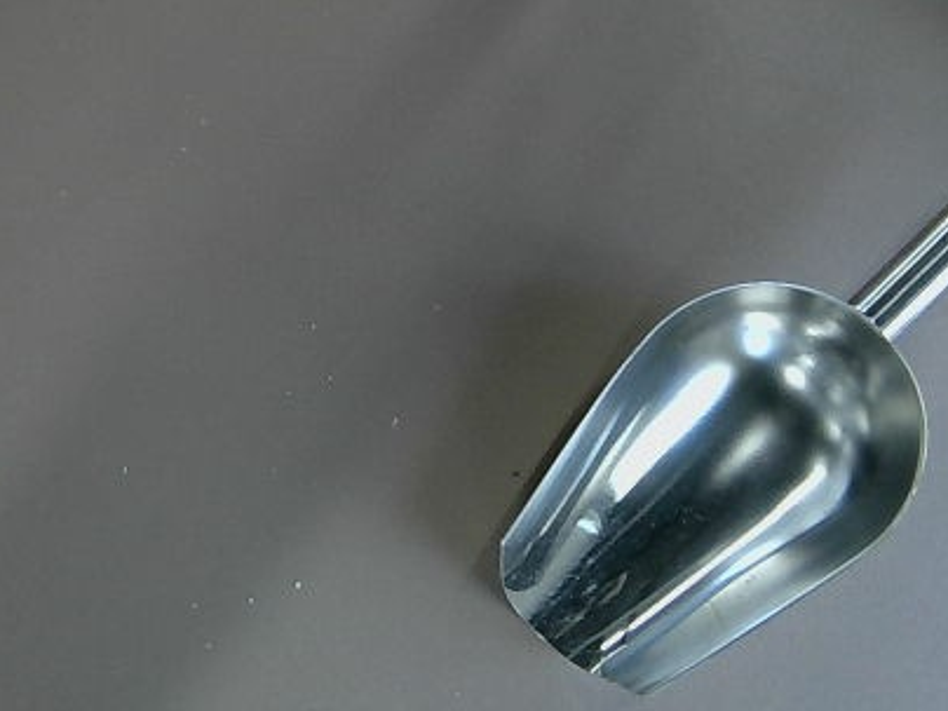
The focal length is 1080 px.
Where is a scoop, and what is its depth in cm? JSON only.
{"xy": [726, 479], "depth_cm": 35.8}
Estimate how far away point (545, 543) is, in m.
0.359
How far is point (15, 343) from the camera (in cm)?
37.1
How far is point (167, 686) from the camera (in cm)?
36.0
